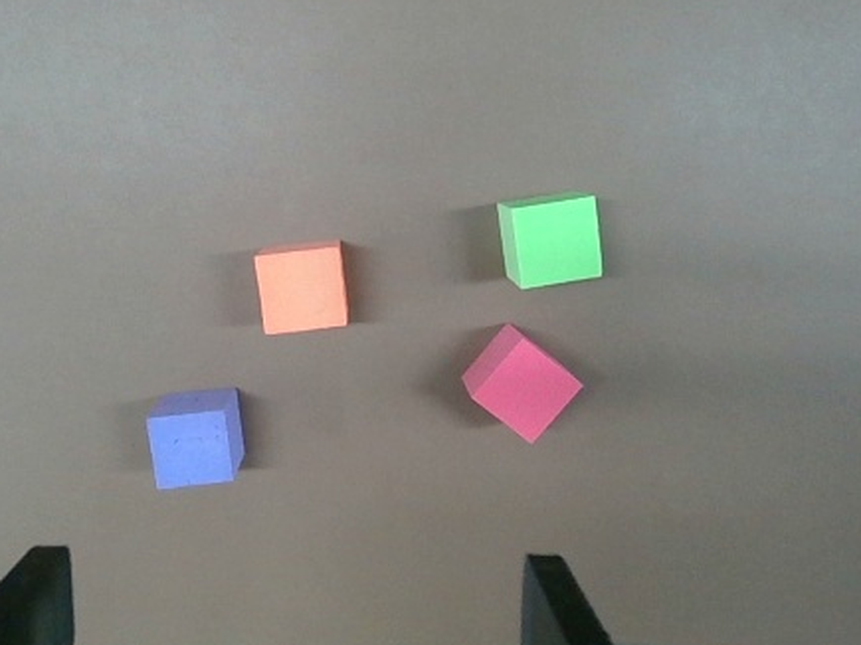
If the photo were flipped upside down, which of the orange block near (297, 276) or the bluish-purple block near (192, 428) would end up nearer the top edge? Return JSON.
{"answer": "the bluish-purple block"}
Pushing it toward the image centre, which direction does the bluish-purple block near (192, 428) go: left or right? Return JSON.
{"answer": "right"}
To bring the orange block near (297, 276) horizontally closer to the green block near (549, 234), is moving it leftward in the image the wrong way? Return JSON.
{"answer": "yes"}
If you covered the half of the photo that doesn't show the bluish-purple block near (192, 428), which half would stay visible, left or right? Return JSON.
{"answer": "left"}
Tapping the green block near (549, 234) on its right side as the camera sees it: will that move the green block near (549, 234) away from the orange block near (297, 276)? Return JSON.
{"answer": "no"}
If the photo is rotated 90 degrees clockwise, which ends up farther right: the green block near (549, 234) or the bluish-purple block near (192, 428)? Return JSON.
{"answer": "the green block"}
